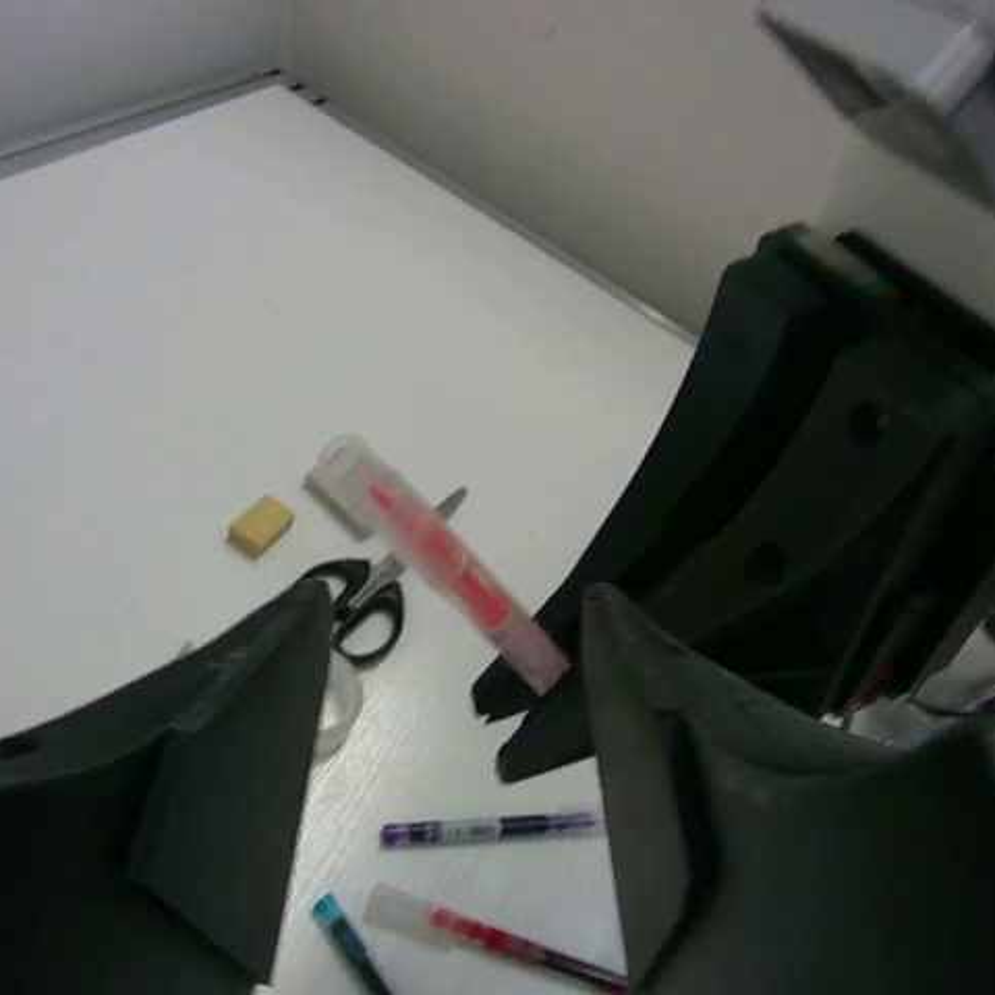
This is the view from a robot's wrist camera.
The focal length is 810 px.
As pictured, are the gripper fingers to the right or the left of the red pen seen at 399,911? Right.
Need to move the gripper toward the beige eraser — which way sideways should it go? Left.
which way should the gripper go, right or left, to give the blue pen seen at 328,917 more room? Right.
In the image, to move the beige eraser to the blue pen seen at 328,917, is the direction down or up? Down.
On screen, relative to the red pen seen at 399,911, is the beige eraser up or down? Up.
